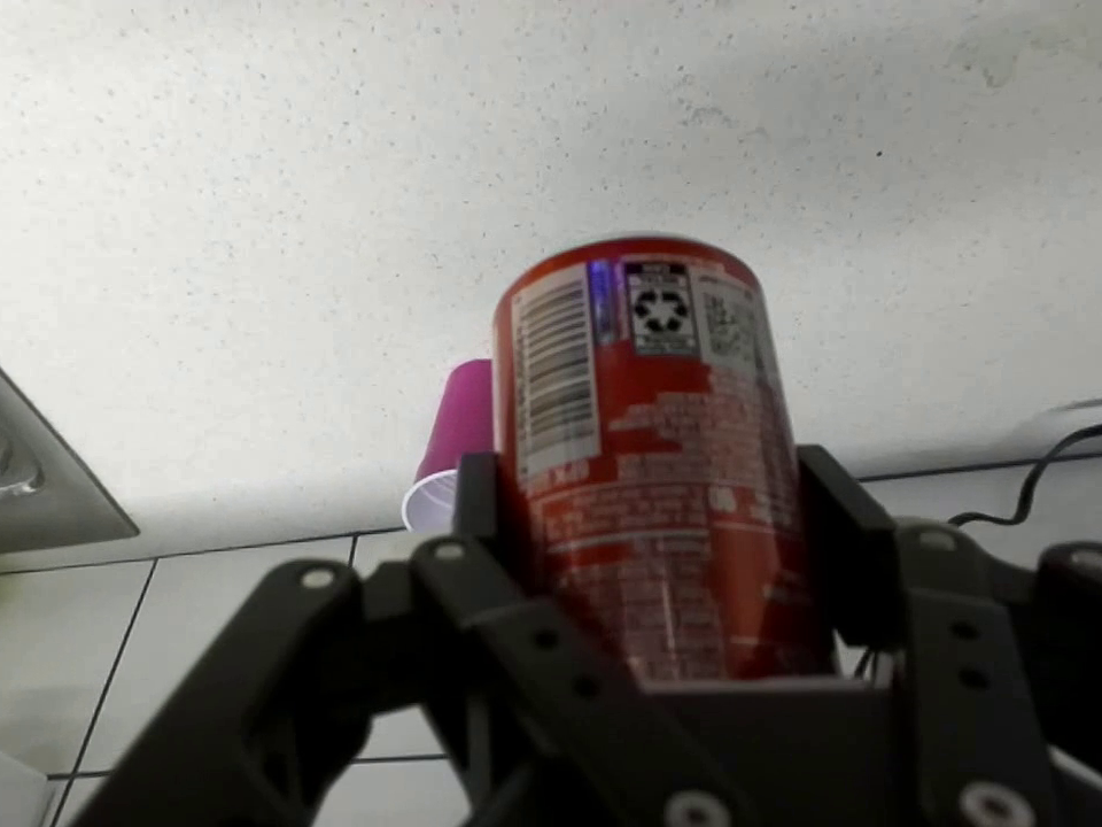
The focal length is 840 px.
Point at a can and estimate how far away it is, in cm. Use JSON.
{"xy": [650, 497], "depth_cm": 13.1}
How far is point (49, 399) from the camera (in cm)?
65.6
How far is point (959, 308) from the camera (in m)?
0.551
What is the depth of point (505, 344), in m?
0.163
